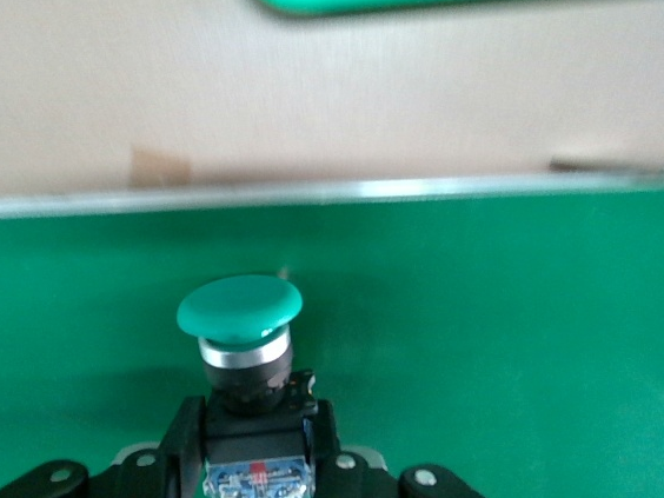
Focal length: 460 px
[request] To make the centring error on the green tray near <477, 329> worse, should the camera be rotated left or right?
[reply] left
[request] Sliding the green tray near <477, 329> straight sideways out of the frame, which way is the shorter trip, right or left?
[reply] right
